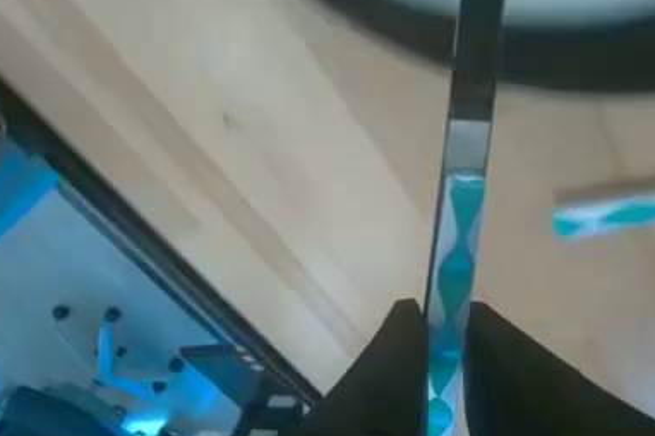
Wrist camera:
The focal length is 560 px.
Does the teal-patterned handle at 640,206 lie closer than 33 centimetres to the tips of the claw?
yes
